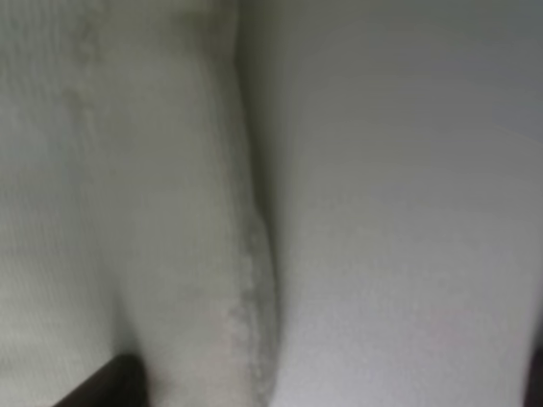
I need to line up with the cream-white towel at pixel (126, 241). How far sideways? [millimeters] No need to be exact.
Answer:
left: 37
